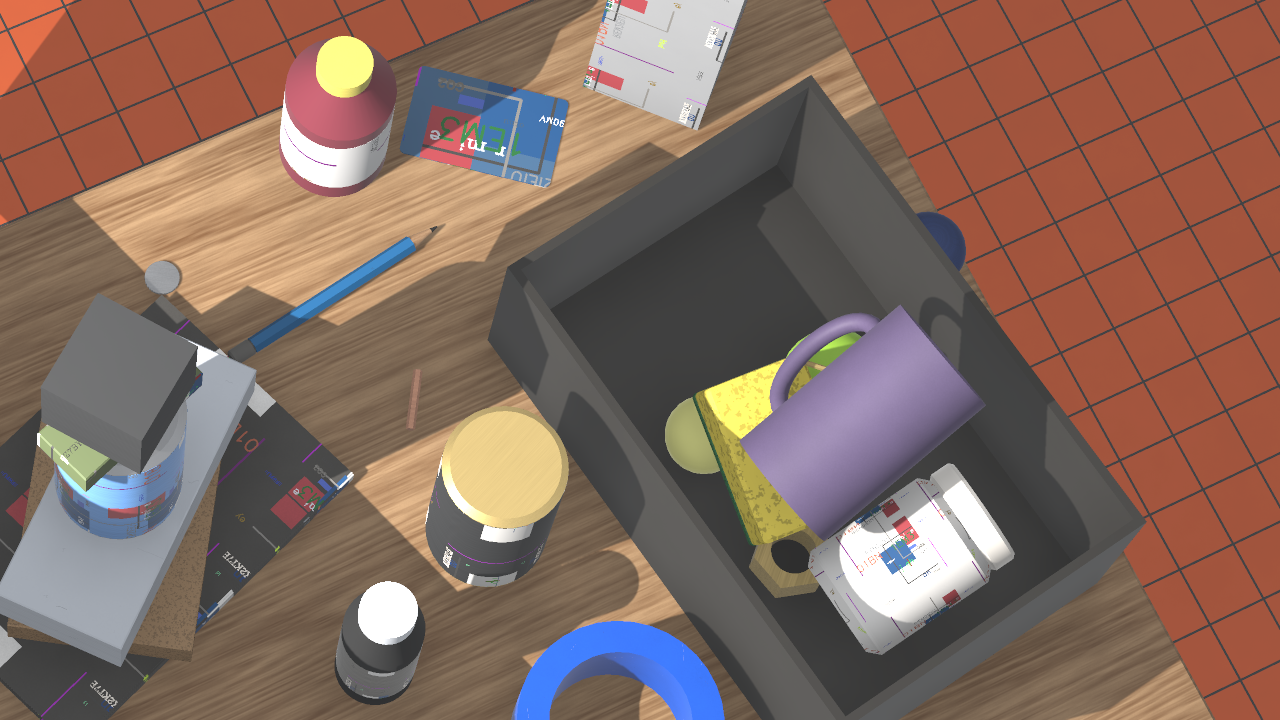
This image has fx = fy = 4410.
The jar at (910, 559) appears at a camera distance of 2.32 m.
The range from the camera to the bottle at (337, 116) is 2.35 m.
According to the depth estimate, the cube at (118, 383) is 2.11 m from the camera.
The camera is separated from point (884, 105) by 3.43 m.
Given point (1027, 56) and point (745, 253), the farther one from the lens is point (1027, 56).
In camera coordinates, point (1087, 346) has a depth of 3.39 m.
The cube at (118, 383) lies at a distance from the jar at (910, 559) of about 0.45 m.
